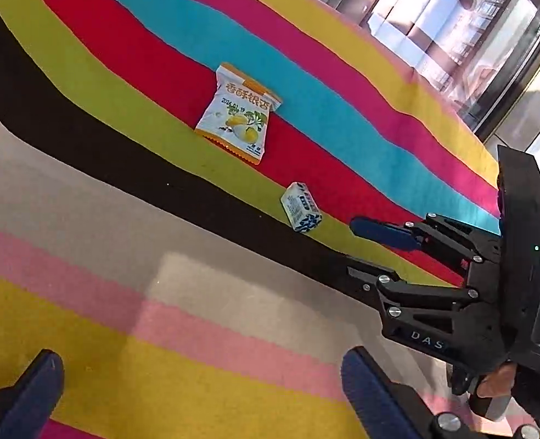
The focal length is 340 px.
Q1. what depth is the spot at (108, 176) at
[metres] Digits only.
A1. 0.179

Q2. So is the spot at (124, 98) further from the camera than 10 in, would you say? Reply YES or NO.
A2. NO

